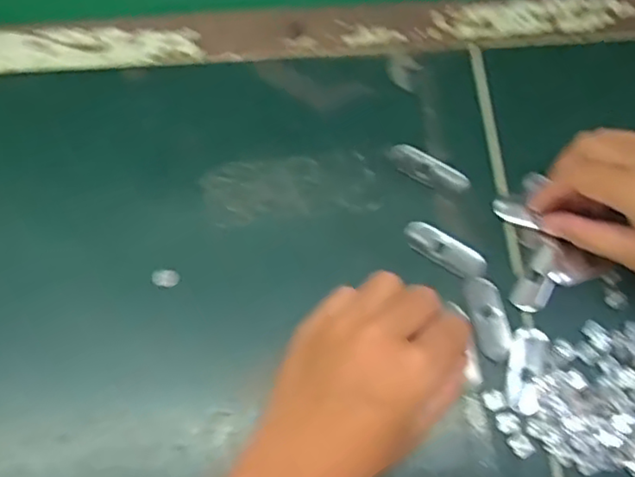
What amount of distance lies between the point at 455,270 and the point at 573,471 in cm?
13.1

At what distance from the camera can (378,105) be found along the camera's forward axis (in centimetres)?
44.4

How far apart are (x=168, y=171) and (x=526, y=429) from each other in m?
0.272

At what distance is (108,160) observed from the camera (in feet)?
1.426

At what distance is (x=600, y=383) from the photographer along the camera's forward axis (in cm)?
37.8

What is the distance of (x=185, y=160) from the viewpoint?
438 millimetres

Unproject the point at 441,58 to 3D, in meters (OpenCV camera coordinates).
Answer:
(0.086, -0.126, 0.458)

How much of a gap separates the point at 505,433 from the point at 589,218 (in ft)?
0.442

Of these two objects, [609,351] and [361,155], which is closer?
[609,351]

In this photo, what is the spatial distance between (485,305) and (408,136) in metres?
0.123

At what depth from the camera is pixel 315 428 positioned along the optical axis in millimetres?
316

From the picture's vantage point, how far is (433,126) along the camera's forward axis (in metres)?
0.440

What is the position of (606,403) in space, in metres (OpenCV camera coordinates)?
(0.166, 0.095, 0.374)

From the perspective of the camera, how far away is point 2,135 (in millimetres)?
434

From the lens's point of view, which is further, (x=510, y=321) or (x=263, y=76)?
(x=263, y=76)

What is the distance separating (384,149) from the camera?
431 millimetres

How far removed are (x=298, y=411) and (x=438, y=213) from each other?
160mm

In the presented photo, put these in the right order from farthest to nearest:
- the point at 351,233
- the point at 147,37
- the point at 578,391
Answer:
the point at 147,37 → the point at 351,233 → the point at 578,391

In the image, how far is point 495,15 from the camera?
0.474 meters

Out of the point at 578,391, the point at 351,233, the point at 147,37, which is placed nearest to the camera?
the point at 578,391

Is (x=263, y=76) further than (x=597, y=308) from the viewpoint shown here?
Yes

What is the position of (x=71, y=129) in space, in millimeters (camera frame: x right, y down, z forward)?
(-158, -70, 433)

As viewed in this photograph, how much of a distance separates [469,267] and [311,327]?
12.1 cm
